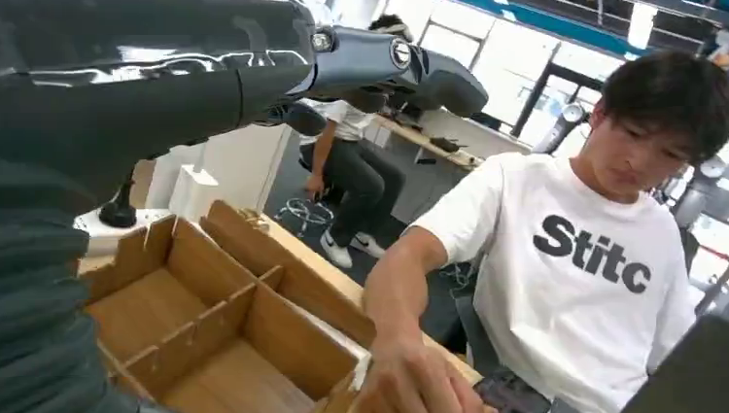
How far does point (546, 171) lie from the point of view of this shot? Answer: Point (546, 171) lies at roughly 79.1 cm from the camera.
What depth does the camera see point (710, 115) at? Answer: Looking through the camera, point (710, 115) is about 58.2 cm away.
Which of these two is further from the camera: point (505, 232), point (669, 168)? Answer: Of point (505, 232) and point (669, 168), the one farther from the camera is point (505, 232).
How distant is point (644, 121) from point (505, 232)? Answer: Between point (505, 232) and point (644, 121), the distance is 28.7 cm.
